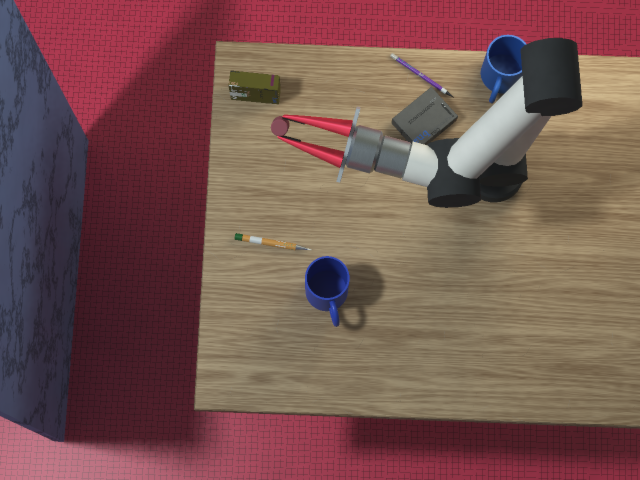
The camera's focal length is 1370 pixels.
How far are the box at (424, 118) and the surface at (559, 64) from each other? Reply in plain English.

Straight-line distance, the box at (424, 118) to the surface at (559, 64): 0.51 m.

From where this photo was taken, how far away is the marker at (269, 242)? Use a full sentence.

The estimated depth of the marker at (269, 242) from the camera is 2.30 m.

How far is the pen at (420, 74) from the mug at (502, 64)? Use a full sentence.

A straight line from the pen at (420, 74) to the mug at (502, 64) would be 0.14 m long.

